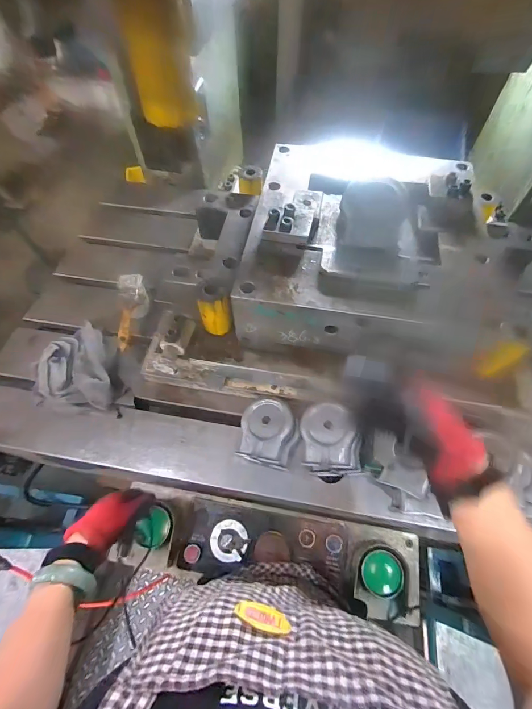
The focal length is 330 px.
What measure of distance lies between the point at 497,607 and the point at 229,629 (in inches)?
9.50

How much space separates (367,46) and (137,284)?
1.176 meters

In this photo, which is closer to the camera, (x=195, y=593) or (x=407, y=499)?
(x=195, y=593)

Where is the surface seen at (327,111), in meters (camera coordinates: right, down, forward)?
(0.245, -0.966, 1.321)

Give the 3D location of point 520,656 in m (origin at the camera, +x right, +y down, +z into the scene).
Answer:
(0.213, 0.253, 0.278)

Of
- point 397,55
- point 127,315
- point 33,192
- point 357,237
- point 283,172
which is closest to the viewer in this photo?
point 357,237

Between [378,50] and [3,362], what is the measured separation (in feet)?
4.875

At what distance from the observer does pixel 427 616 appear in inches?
33.34

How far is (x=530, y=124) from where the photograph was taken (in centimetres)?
93.3

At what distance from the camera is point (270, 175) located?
2.001 ft

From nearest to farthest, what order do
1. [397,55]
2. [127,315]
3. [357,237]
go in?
[357,237] < [127,315] < [397,55]

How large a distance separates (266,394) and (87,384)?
0.332 meters

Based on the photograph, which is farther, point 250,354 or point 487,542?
point 250,354

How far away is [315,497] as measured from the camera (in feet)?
2.059

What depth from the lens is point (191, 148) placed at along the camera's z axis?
93.0 cm

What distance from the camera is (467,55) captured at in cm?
102.3

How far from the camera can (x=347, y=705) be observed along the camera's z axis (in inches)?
8.50

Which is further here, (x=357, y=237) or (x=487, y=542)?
(x=357, y=237)

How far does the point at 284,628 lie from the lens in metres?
0.273

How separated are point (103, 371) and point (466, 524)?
60.9cm

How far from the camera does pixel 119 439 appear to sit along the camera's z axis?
653mm

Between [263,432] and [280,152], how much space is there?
548 mm

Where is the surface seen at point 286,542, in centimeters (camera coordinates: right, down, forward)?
(3.8, 34.3, 60.5)
